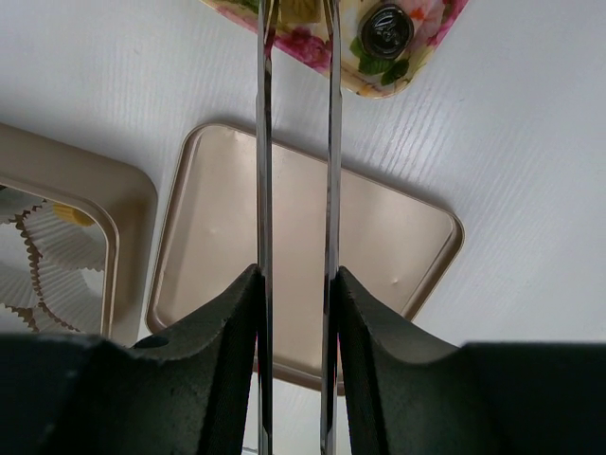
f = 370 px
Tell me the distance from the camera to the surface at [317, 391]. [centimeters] It's roughly 32.8 centimetres from the lens.
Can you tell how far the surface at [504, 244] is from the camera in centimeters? It's roughly 25.0 centimetres from the lens.
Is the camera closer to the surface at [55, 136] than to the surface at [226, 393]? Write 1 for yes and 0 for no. 0
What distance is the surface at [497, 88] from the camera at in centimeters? I'd estimate 20.4 centimetres.
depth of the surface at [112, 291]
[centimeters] Looks like 21.8 centimetres.
